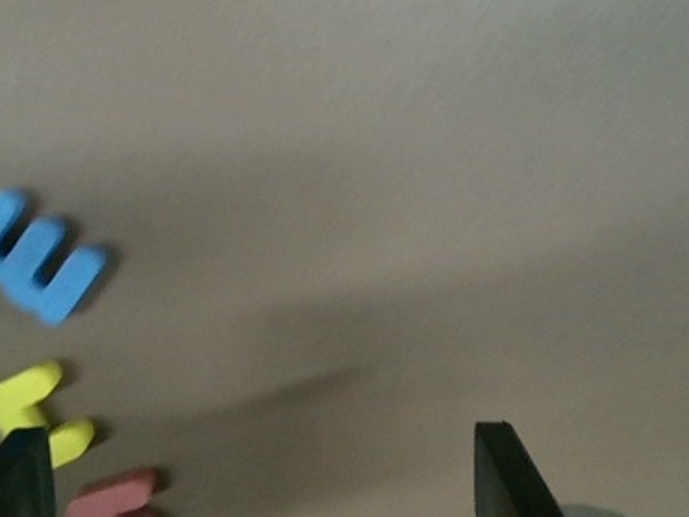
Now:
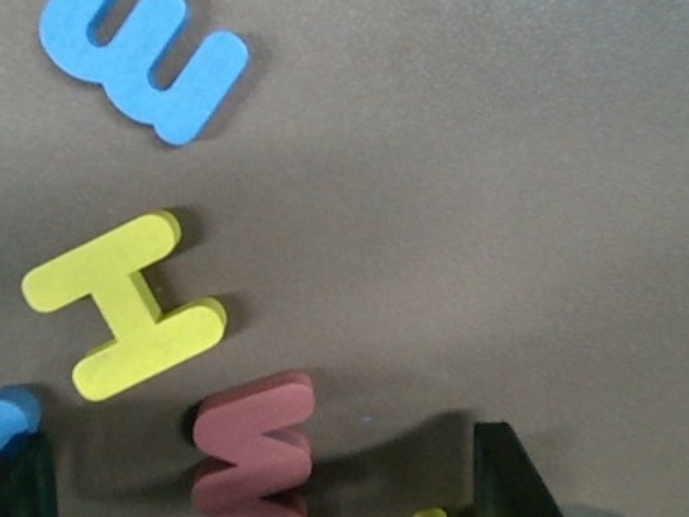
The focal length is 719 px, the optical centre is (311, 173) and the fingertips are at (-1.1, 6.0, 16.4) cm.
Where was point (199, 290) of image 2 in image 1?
[72, 415]
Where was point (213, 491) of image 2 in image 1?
out of view
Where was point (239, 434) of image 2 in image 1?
[99, 515]
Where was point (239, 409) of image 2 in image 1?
[99, 497]
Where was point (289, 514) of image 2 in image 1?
out of view
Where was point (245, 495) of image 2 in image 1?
out of view
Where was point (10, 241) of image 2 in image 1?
out of view
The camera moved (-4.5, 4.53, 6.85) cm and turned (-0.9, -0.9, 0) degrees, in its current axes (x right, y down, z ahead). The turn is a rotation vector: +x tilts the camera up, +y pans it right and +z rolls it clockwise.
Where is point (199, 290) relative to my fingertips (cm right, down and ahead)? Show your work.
Match in image 1: (72, 415)
Lens distortion: small
Without the rotation = (72, 415) rotated by (0.9, 0.9, 0) degrees = (86, 401)
Shift in x = 86 - 199 = -113 px
Pixels from centre = 86 - 311 = -225 px
Depth = (focal length × move right - pixels from centre × move ahead) / shift = (719 × (-4.5) - (-225) × 6.85) / (-113) = (-3235.5 - (-1541.25)) / (-113) = -1694.25 / (-113) = 15.0 cm
Right of the camera = (x - centre x) × depth / focal length = (199 - 311) × 15.0 / 719 = -2.3 cm
Down from the camera = (y - centre y) × depth / focal length = (290 - 173) × 15.0 / 719 = 2.4 cm
Offset = (right, down, depth) - fingertips = (-2.3, 2.4, 15.0) - (-1.1, 6.0, 16.4) = (-1.2, -3.6, -1.4) cm
If I closed now, would that point be between the fingertips? no
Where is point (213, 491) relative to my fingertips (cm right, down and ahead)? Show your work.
Match in image 1: out of view, so can't triangulate
Depth by eye ≈ 14.5 cm
Right of the camera = (x - centre x) × depth / focal length = (213 - 311) × 14.5 / 719 = -2.0 cm
Down from the camera = (y - centre y) × depth / focal length = (491 - 173) × 14.5 / 719 = 6.4 cm
Offset = (right, down, depth) - fingertips = (-2.0, 6.4, 14.5) - (-1.1, 6.0, 16.4) = (-0.9, 0.4, -1.9) cm
If I closed now, would that point be between the fingertips? yes
